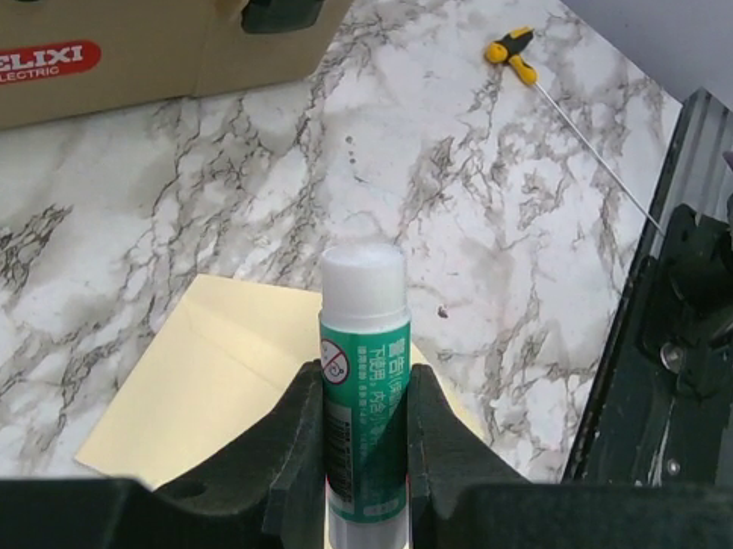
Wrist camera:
I need to know: is the point at column 321, row 186 over 35 cm from the camera?
A: Yes
B: No
A: Yes
What is the distance between the camera and the point at column 261, row 223?
A: 26.6 cm
B: 41.8 cm
B: 41.8 cm
Give an estimate of the distance between the point at column 261, row 223 and the point at column 229, row 344.
A: 9.1 cm
B: 5.6 cm
A: 9.1 cm
Estimate the distance that separates the point at column 653, row 375 and the point at column 355, row 333.
A: 74.3 cm
B: 46.3 cm
B: 46.3 cm
whats closer to the camera the point at column 653, row 375 or the point at column 229, row 344
A: the point at column 653, row 375
B: the point at column 229, row 344
B: the point at column 229, row 344
